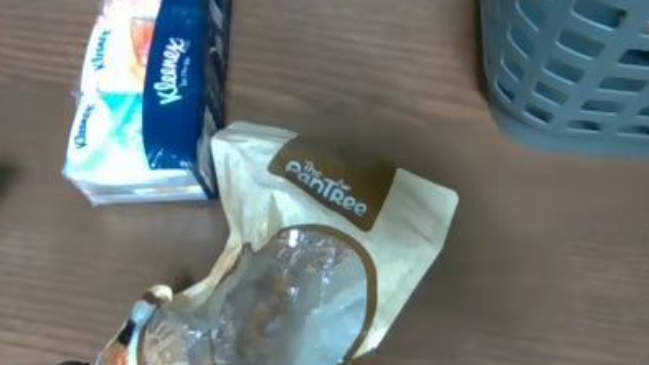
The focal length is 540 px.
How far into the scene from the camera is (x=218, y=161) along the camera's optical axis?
1.048 ft

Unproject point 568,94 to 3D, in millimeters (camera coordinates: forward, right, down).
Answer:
(289, 135, -48)

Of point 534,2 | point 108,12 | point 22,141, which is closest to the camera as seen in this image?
point 534,2

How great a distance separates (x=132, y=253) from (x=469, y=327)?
0.208 meters

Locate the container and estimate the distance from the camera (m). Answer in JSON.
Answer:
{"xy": [618, 56], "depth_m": 0.257}

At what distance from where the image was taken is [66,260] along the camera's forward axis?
33.1 centimetres

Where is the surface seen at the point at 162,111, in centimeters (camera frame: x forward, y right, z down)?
(30.7, -9.0, -3.9)

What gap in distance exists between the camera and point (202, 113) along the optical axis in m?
0.320

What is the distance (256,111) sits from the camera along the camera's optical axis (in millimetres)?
377

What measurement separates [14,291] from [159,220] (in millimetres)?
91

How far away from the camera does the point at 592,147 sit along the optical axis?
0.355 m

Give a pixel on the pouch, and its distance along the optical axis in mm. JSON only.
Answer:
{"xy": [279, 311], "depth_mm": 288}

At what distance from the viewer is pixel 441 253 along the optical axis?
330mm

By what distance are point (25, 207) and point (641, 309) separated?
1.271 ft

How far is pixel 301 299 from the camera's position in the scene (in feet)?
0.966

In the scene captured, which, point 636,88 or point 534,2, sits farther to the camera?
point 636,88

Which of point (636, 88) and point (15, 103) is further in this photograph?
point (15, 103)

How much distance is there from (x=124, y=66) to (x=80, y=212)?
0.097m

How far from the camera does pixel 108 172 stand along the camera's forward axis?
301mm
